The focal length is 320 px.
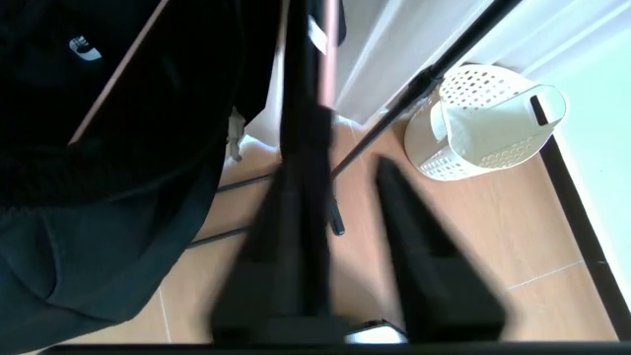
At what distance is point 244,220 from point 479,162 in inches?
36.50

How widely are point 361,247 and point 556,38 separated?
0.92 metres

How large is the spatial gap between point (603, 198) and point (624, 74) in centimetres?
45.7

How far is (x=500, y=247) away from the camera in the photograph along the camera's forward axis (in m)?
1.29

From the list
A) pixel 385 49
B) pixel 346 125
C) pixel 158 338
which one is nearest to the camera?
pixel 385 49

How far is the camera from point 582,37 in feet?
3.27

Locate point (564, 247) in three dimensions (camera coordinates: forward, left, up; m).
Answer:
(1.319, -1.048, -0.291)

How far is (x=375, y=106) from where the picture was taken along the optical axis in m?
1.12

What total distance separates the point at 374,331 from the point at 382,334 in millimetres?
23

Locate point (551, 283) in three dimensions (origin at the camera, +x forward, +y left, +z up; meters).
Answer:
(1.275, -0.962, -0.428)

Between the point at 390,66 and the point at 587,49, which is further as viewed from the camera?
the point at 587,49

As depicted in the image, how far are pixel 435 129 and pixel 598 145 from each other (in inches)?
27.84

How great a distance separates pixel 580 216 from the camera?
129.2 cm

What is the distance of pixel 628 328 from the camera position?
120.9 centimetres

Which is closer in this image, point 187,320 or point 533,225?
point 187,320

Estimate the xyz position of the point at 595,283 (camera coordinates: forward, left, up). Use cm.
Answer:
(129.0, -114.9, -43.3)

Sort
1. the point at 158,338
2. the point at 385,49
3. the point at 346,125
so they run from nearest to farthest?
the point at 385,49 → the point at 158,338 → the point at 346,125

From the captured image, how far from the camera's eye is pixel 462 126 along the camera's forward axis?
1.33m

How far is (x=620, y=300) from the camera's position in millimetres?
1213

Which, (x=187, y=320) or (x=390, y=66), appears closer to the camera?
(x=390, y=66)

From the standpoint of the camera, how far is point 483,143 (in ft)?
4.20

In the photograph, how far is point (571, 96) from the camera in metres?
1.26

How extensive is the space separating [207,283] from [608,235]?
151.4cm
